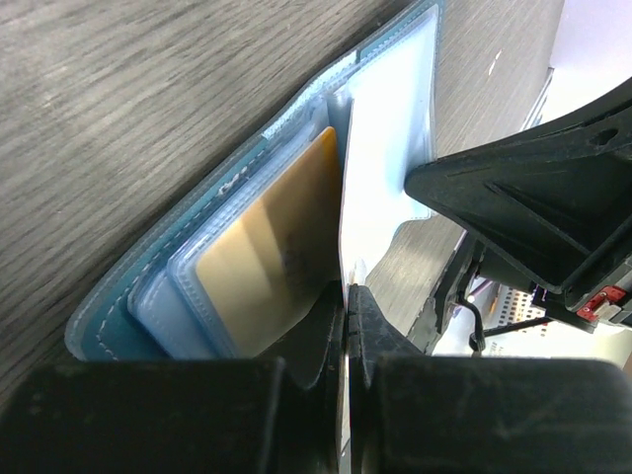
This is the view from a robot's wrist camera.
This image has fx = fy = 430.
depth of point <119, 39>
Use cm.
7.2 centimeters
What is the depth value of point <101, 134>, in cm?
7.4 centimeters
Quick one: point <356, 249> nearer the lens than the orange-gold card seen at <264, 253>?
no
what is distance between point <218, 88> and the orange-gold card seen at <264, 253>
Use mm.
42 millimeters
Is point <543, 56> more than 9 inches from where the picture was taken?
yes
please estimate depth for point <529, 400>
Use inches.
1.2 inches
